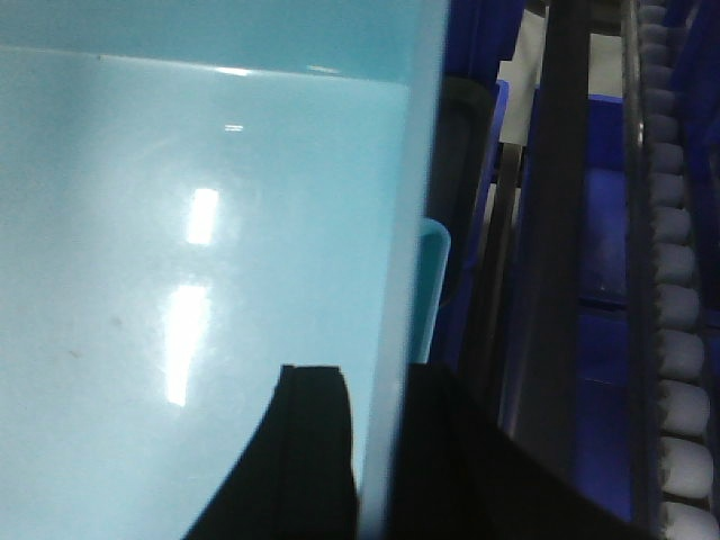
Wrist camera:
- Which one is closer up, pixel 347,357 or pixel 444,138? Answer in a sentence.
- Pixel 347,357 is in front.
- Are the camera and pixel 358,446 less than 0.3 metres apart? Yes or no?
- yes
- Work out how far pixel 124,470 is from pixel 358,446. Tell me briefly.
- Somewhere around 0.088 metres.
